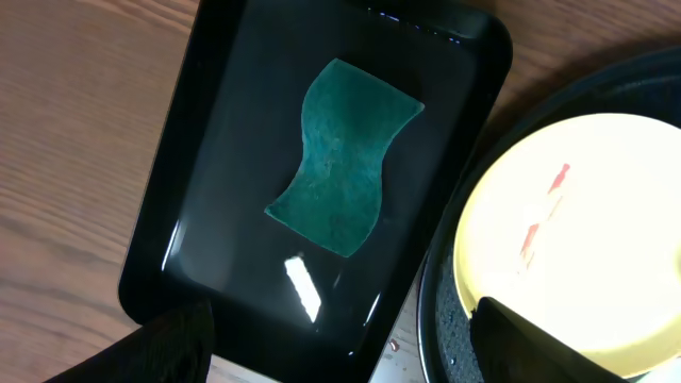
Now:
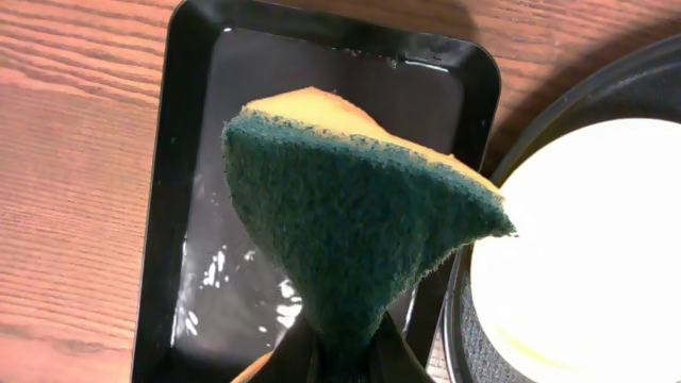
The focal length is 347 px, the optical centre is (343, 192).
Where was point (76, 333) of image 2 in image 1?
[73, 240]
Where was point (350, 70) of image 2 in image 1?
[374, 32]
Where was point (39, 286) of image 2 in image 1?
[48, 189]
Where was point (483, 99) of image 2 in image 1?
[493, 75]
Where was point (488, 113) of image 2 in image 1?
[496, 89]
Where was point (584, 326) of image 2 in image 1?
[555, 315]
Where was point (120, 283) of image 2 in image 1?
[123, 199]
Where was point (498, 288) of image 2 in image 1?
[478, 263]
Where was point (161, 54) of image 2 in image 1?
out of view
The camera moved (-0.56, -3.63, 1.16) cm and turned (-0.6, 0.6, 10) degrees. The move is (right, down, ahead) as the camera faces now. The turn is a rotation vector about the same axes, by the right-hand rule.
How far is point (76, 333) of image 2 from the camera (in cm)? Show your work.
Same point in image 1: (73, 240)
Lens distortion: small
Corrected for the turn = (73, 240) rotated by (0.6, -0.6, -10) degrees = (80, 283)
Shift in y = 283 − 333 = -50 px
Pixels from centre = 283 − 192 = 91 px
Depth = (focal length × move down − pixels from centre × move ahead) / shift = (347 × (-3.63) − 91 × 1.16) / (-50) = (-1259.61 − 105.56) / (-50) = -1365.17 / (-50) = 27.3 cm
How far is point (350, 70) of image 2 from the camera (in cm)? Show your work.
Same point in image 1: (374, 32)
Lens distortion: small
Corrected for the turn = (374, 32) rotated by (0.6, -0.6, -10) degrees = (342, 25)
Shift in y = 25 − 70 = -45 px
Pixels from centre = 25 − 192 = -167 px
Depth = (focal length × move down − pixels from centre × move ahead) / shift = (347 × (-3.63) − (-167) × 1.16) / (-45) = (-1259.61 − (-193.72)) / (-45) = -1065.89 / (-45) = 23.7 cm
